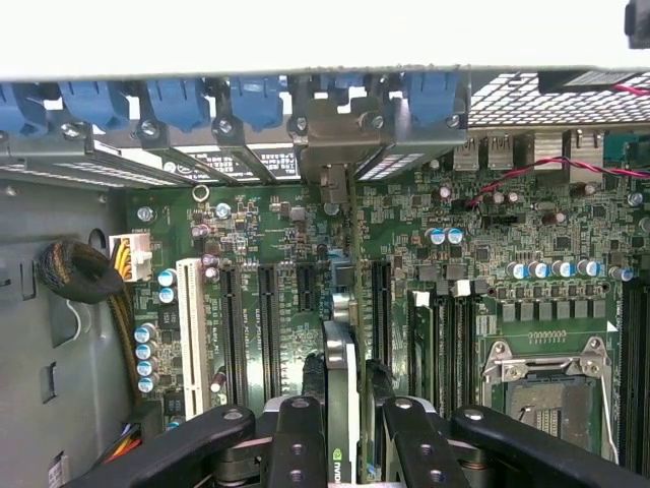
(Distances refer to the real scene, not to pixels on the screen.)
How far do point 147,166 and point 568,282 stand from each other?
0.222m

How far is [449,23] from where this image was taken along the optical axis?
66 mm

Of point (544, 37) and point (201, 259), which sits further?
point (201, 259)

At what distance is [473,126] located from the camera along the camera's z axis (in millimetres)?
183

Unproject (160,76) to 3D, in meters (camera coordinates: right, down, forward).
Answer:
(-0.027, -0.029, 0.067)

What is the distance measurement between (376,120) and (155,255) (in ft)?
0.513

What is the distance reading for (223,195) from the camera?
0.707 ft

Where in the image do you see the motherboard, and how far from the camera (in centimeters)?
(488,234), 22.0 centimeters

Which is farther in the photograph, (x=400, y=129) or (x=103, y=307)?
(x=103, y=307)

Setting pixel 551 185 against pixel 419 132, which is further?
pixel 551 185

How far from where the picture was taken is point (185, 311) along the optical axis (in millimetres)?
208

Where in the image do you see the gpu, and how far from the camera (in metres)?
(342, 377), 0.138 metres

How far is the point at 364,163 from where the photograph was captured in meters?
0.144

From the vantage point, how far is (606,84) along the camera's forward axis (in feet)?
0.287

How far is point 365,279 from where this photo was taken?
0.720 feet

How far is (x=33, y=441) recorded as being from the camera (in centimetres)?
15.1

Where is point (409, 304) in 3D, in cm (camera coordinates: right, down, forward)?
(4.7, 3.1, 22.0)

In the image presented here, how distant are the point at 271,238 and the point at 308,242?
2.0cm

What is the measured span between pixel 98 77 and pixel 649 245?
27.5cm
